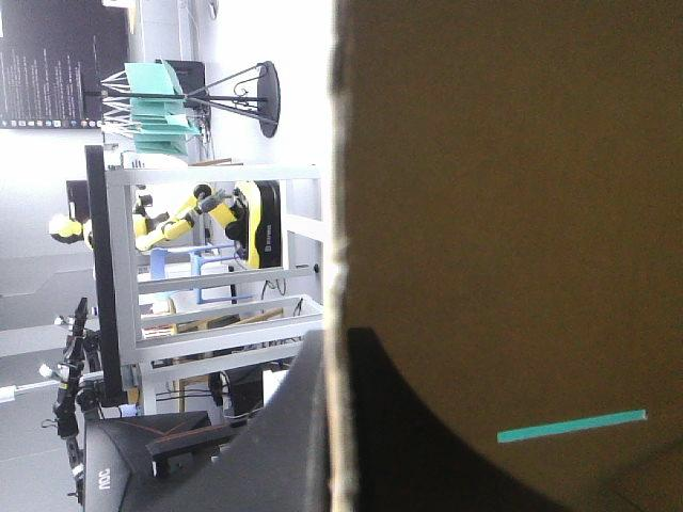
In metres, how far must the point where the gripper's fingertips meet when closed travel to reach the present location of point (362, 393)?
0.032

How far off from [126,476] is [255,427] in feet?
5.616

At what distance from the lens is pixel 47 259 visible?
14.273 feet

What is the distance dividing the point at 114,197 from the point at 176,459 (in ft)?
2.528

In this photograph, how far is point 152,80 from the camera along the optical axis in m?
3.466

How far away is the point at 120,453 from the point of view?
5.230 feet

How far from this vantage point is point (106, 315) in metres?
1.421

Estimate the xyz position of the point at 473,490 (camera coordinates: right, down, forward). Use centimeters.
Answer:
(1.6, 3.0, 6.1)

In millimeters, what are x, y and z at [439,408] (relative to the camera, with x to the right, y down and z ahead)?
(32, 55, 164)

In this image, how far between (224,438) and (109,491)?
0.340 metres

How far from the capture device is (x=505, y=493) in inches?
2.37

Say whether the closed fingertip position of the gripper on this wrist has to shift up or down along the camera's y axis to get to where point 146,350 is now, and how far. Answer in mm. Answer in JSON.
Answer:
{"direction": "down", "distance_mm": 313}

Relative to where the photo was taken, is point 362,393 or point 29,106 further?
point 29,106

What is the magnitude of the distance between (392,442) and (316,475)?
0.51 inches

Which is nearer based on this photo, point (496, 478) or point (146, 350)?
point (496, 478)

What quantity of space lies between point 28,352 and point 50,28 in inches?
98.95

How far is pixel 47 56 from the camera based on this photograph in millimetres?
4184

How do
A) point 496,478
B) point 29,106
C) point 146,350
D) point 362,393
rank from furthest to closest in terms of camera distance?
point 29,106 > point 146,350 > point 362,393 > point 496,478

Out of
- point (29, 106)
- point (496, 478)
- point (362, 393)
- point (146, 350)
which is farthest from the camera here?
point (29, 106)

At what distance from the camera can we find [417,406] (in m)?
0.083

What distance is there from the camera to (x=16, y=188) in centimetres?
422.3

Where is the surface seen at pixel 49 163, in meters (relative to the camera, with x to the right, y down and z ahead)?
(-2.308, -0.531, 4.279)

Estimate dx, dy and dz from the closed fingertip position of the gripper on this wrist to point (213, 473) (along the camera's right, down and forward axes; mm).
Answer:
(-17, -1, -54)

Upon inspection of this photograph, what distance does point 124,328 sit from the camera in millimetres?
1481

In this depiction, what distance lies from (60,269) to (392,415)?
4.891 m

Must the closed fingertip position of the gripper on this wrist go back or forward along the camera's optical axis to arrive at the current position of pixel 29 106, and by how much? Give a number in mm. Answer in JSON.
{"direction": "forward", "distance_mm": 4059}
